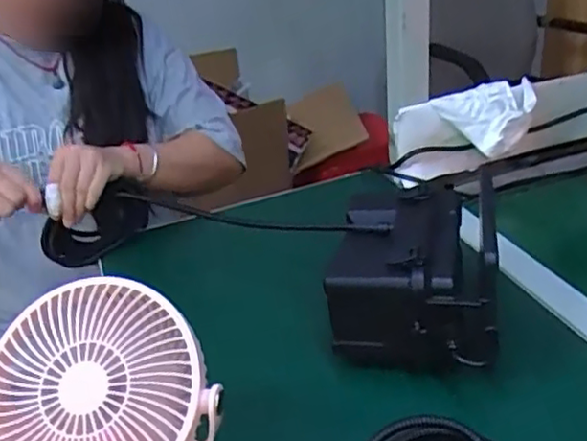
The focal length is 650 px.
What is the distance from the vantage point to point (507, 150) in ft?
2.820

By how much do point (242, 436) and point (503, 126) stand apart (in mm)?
524

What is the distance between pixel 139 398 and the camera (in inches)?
16.80

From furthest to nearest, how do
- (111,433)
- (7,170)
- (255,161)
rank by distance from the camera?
(255,161) > (7,170) > (111,433)

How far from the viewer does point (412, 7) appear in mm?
718

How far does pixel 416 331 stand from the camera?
52.5cm

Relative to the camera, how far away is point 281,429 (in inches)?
21.44

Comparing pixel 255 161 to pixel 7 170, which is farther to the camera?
pixel 255 161

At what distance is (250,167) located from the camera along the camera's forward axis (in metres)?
1.068

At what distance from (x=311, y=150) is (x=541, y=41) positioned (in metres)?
0.961

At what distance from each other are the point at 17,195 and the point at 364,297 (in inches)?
17.07

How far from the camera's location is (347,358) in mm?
567

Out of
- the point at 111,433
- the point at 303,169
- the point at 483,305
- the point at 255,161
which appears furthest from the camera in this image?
the point at 303,169

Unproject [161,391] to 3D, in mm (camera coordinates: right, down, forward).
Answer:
(-87, 113, 427)

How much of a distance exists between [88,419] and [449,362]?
0.291m

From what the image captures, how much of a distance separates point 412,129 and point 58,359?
0.549 m

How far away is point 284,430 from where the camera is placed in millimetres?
540

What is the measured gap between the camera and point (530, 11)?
6.574 ft

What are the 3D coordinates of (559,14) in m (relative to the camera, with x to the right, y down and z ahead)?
(0.856, -0.660, 2.049)

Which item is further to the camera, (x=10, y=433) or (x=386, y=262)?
(x=386, y=262)

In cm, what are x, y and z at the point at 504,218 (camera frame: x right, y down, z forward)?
(31.0, -0.4, 93.8)

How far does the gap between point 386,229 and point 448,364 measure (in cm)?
13.4
